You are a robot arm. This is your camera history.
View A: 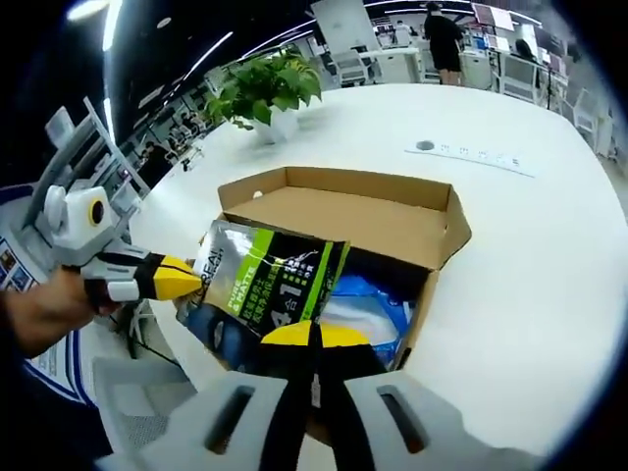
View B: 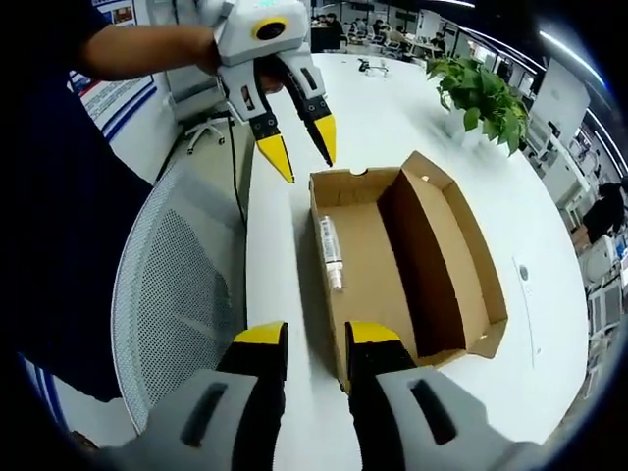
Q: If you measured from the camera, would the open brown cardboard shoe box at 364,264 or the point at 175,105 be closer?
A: The open brown cardboard shoe box at 364,264 is closest.
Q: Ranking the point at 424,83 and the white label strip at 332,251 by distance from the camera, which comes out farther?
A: Looks like the point at 424,83.
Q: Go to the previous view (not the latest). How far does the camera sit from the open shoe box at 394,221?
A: The camera is 0.224 m from the open shoe box at 394,221.
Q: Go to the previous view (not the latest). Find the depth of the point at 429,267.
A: Roughly 0.139 m from the viewpoint.
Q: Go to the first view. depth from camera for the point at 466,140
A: Somewhere near 0.333 m.
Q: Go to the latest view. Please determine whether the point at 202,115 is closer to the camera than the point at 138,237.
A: Nope.
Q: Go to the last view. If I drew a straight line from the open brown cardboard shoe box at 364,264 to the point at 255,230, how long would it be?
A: About 0.192 m apart.
